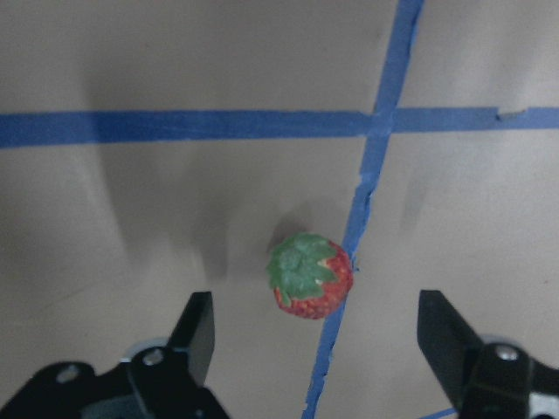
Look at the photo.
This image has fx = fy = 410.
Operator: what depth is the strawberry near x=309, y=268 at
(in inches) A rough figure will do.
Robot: ~6 in
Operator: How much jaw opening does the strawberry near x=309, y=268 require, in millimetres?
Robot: ~30 mm
